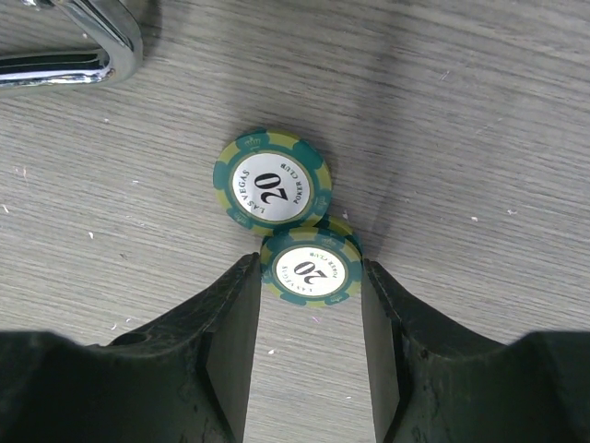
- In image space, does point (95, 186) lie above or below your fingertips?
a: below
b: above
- b
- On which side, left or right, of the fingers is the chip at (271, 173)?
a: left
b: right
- a
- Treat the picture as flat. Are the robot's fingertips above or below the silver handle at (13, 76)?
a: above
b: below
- b
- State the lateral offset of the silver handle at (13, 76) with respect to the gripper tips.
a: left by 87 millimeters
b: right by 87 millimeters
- a
